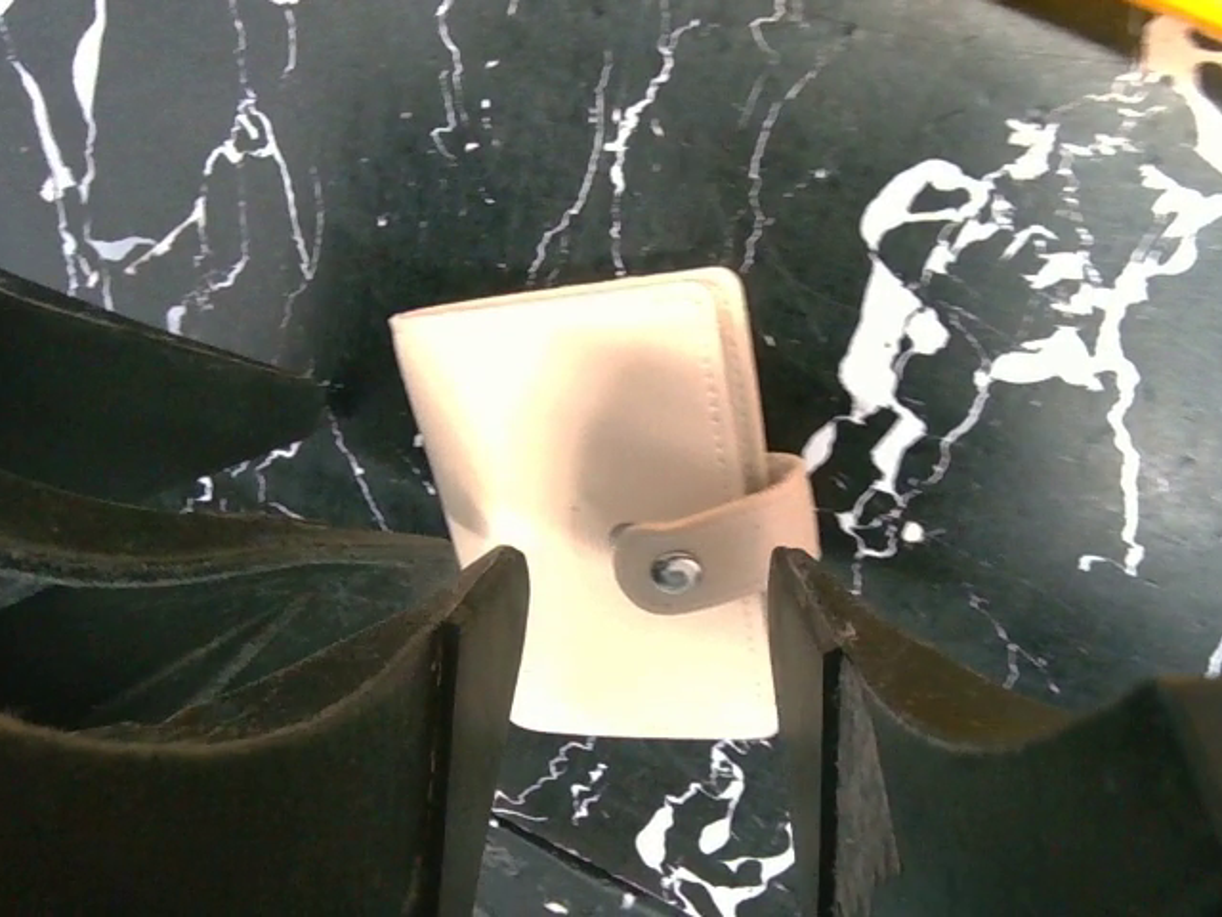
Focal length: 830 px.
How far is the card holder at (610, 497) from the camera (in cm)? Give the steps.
Actual size ≈ 10.5 cm
Edge pixels: (563, 287), (699, 738)
Size in pixels = √((699 − 563)² + (738 − 287)²) = 471 px
Depth = focal length × actual size ÷ size in pixels = 830 × 10.5 ÷ 471 = 18.5 cm
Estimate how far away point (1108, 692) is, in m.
0.177
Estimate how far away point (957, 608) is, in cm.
18.0
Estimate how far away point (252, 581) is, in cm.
13.2
